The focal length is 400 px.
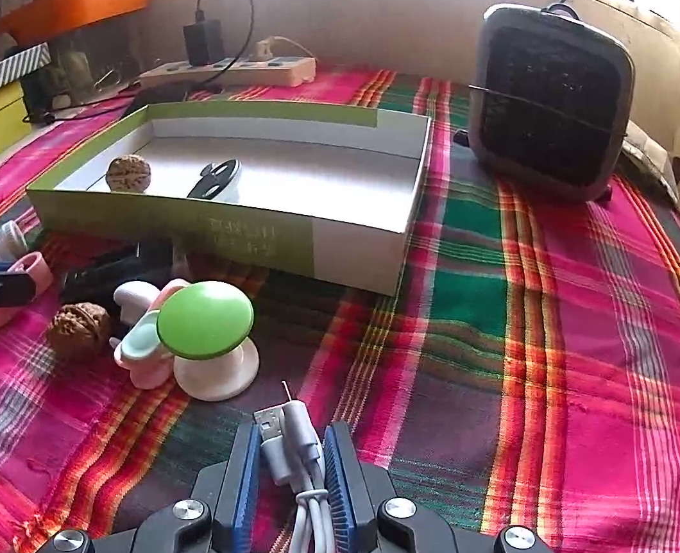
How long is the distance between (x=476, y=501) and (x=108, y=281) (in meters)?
0.173

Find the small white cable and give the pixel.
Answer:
[301,482]

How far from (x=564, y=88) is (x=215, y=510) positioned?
290 mm

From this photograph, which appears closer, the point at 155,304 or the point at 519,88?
the point at 155,304

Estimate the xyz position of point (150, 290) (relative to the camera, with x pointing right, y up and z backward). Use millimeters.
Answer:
(-77, -4, -149)

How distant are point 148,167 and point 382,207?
0.511 ft

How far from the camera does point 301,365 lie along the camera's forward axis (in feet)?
0.485

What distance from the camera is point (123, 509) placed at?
0.318 feet

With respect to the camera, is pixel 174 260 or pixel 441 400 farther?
pixel 174 260

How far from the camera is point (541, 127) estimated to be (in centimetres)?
23.6

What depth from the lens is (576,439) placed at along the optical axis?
12.5 centimetres

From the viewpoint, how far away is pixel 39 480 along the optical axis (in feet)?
0.331

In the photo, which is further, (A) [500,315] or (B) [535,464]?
(A) [500,315]

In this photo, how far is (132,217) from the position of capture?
0.189 metres

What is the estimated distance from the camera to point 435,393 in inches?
5.52

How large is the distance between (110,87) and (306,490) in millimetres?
707

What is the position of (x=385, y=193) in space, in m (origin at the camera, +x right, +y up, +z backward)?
(0.029, 0.052, -0.241)

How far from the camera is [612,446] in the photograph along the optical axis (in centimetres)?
12.2
